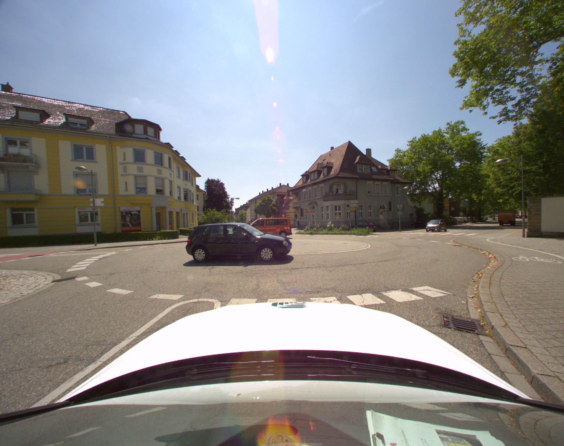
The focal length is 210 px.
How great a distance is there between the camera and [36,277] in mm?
6852

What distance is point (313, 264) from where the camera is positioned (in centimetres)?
702

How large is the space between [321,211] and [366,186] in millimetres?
8429

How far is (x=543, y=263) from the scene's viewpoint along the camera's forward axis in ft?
21.3

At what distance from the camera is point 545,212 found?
14.2 meters

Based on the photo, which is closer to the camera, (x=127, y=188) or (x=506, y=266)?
(x=506, y=266)

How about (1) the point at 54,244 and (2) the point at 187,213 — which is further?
(2) the point at 187,213

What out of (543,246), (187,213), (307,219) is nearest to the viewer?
(543,246)

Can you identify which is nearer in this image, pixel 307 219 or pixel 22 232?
pixel 22 232

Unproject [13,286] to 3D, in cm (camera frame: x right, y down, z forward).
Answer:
(-761, 177, 590)

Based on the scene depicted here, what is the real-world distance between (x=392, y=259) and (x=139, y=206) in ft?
87.3

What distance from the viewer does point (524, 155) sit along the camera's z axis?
50.7 ft

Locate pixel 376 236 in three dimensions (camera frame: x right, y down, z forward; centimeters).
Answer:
(898, 140, 2087)

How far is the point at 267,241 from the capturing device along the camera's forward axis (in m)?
7.63

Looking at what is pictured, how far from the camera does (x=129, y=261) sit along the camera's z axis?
30.6 ft

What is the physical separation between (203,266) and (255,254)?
182cm

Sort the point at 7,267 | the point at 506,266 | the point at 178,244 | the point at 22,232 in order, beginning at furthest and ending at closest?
the point at 22,232
the point at 178,244
the point at 7,267
the point at 506,266

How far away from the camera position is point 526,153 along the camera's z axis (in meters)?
15.7

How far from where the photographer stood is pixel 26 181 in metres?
20.2

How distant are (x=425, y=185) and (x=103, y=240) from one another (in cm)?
4851

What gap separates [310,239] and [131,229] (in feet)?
67.3

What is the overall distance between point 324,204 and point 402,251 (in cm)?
2449

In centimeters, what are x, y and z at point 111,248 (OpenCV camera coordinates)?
(-1214, 185, 1467)
